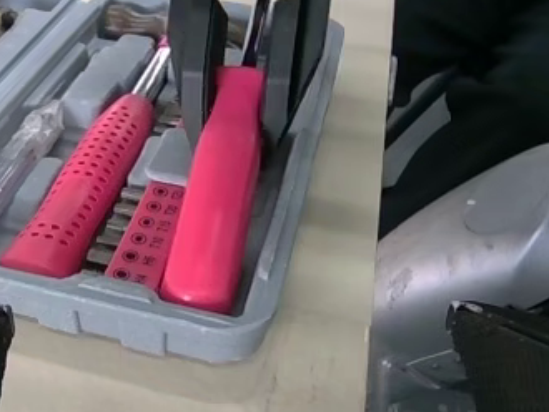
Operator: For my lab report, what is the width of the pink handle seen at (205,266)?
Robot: Approximately 2.1 cm.
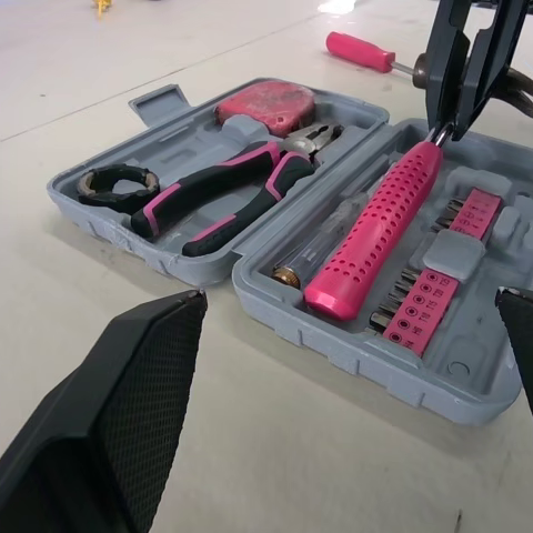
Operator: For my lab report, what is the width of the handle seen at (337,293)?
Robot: Approximately 2.1 cm.
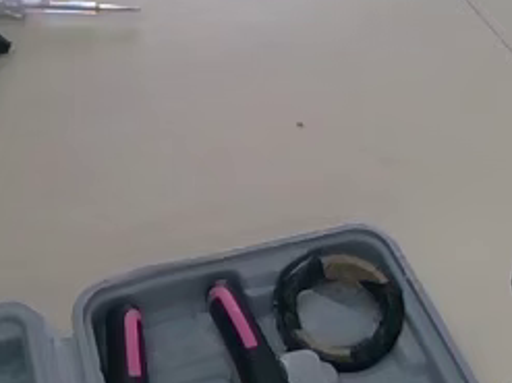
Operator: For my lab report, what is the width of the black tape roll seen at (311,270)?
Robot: Approximately 4.5 cm.
